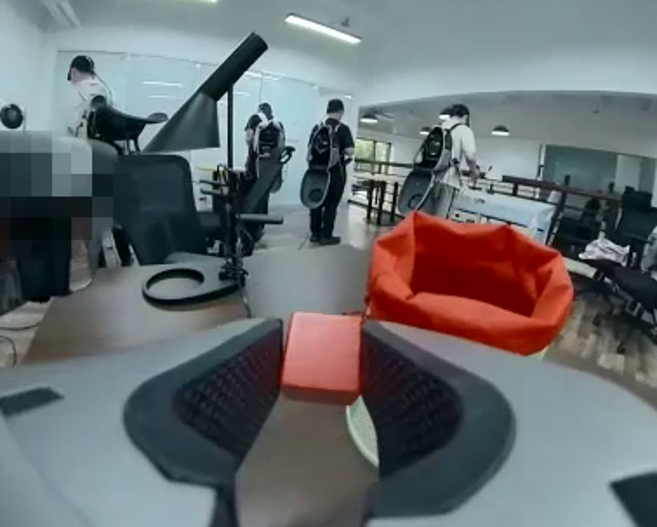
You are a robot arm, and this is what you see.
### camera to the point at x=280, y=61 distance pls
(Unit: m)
3.642

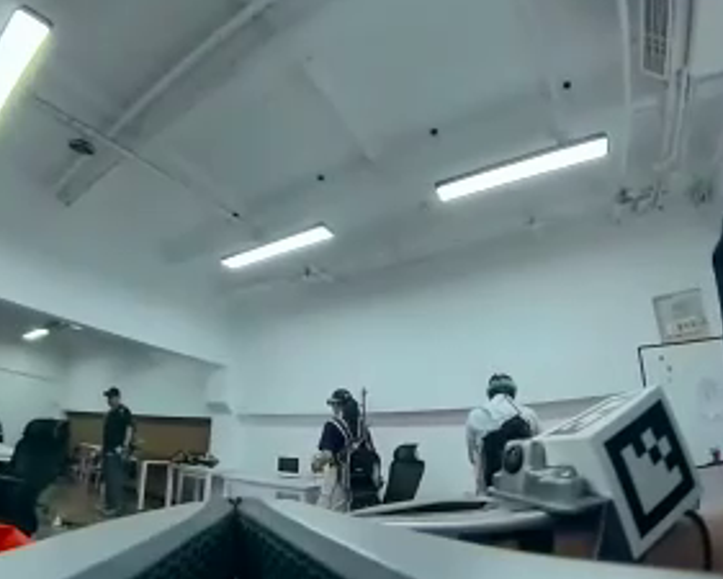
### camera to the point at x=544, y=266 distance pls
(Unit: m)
3.915

